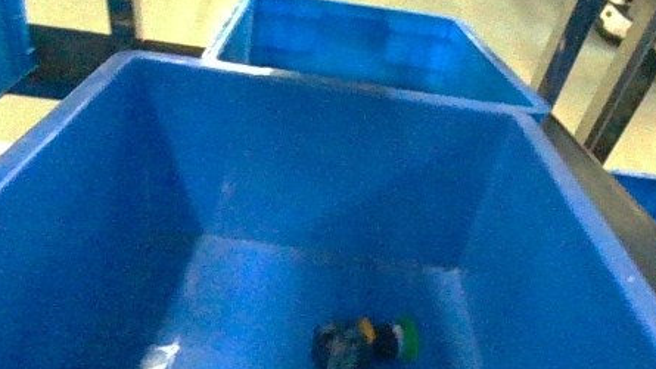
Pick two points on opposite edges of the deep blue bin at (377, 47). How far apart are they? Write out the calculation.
Real size ≈ 34.2 cm
Opposite edges: (227, 20), (512, 72)
Apparent size = √((512 - 227)² + (72 - 20)²) = 290 px
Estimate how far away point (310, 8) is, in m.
0.884
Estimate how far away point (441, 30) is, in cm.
89.8
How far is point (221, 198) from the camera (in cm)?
56.2
